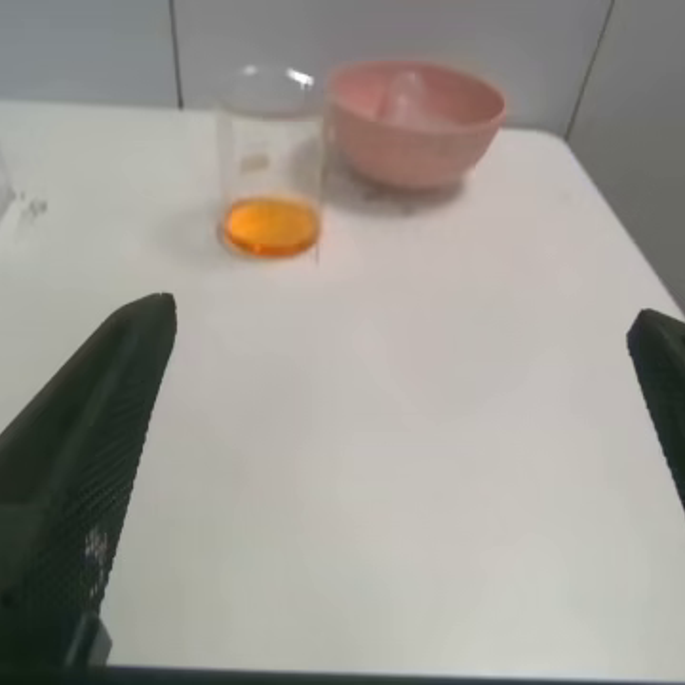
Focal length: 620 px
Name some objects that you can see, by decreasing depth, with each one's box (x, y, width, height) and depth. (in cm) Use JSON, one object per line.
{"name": "pink bowl", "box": [327, 61, 179, 127], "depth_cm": 52.5}
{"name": "glass beaker", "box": [219, 65, 104, 192], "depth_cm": 36.1}

